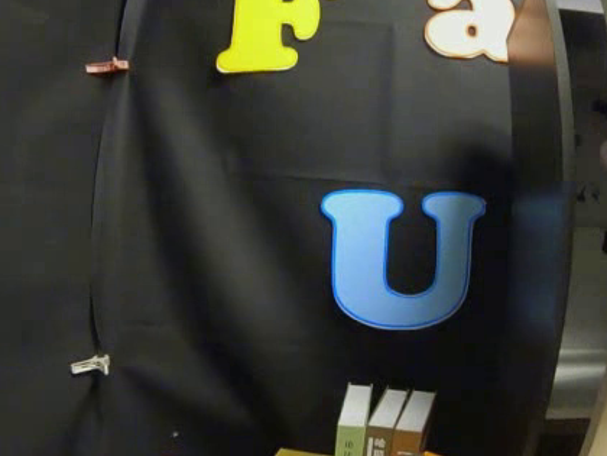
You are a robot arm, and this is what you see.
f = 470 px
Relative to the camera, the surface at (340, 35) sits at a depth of 91.9 cm.
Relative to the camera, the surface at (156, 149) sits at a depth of 91.8 cm.
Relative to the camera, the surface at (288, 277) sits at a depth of 93.0 cm.
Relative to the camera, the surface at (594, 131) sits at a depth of 73.1 cm.
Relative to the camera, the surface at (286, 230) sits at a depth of 92.7 cm.
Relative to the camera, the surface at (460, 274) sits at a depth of 89.3 cm.
